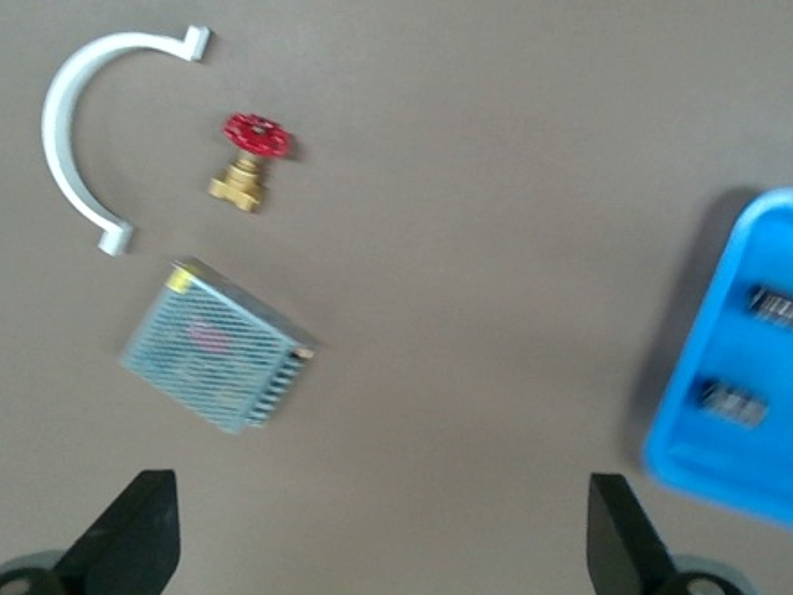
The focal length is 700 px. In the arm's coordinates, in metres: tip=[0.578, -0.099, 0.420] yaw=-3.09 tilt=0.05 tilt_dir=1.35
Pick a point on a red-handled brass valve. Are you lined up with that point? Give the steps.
Red-handled brass valve: pixel (259, 135)
Going straight down, the gripper lands at: (421, 253)
Error right in the picture ≈ -0.123 m
Error up in the picture ≈ 0.100 m
Picture right, in the arm's axes = (cos(yaw), sin(yaw)) = (cos(-3.09), sin(-3.09)) = (-0.999, -0.052)
Picture up, in the arm's axes = (-sin(yaw), cos(yaw)) = (0.052, -0.999)
Move = error right × picture right + error up × picture up = -0.123 × (-0.999, -0.052) + 0.100 × (0.052, -0.999) = (0.128, -0.094) m
Target = tip + move = (0.578, -0.099) + (0.128, -0.094) = (0.706, -0.193) m
Length of the move = √(0.128² + (-0.094)²) = 0.159 m
Lined up (within 0.02 m)? 0.159 ≥ 0.02, so no
